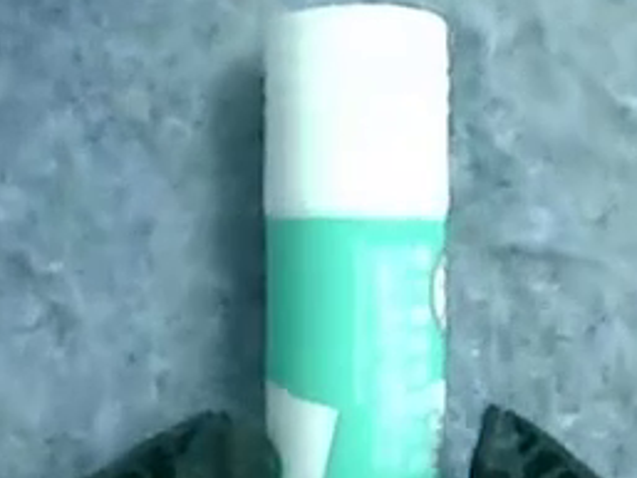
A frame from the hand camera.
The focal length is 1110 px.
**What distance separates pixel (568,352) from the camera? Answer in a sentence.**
The range from the camera to pixel (568,352) is 0.133 m.

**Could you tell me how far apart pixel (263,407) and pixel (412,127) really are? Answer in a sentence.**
Pixel (412,127) lies at a distance from pixel (263,407) of about 0.038 m.

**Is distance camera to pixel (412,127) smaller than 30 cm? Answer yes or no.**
Yes.

